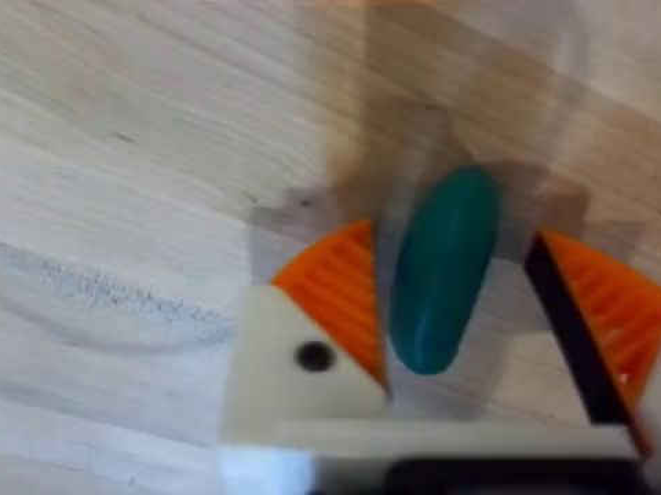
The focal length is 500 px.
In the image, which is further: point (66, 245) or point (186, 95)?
point (66, 245)

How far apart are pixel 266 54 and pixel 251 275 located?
3.22 inches

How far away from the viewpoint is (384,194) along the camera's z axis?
7.10 inches

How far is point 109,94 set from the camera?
16.7cm

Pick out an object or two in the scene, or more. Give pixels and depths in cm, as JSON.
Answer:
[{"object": "vegetable", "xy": [442, 268], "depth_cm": 17.8}]

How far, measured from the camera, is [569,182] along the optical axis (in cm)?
18.0

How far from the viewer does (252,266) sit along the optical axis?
19.5cm

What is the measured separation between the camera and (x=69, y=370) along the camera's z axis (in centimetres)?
22.0

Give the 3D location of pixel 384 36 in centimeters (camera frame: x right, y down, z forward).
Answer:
(1.7, -6.5, 15.6)

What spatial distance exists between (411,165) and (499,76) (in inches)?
1.56

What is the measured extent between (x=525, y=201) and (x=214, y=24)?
0.400ft

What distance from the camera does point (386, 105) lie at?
16.6cm

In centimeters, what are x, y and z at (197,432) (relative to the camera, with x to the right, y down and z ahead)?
(-6.3, 8.7, 23.4)

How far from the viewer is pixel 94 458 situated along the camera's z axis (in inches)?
9.59

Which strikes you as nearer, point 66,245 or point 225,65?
point 225,65

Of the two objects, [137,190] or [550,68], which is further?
[137,190]

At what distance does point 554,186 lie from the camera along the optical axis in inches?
7.10

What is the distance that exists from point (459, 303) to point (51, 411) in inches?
7.54
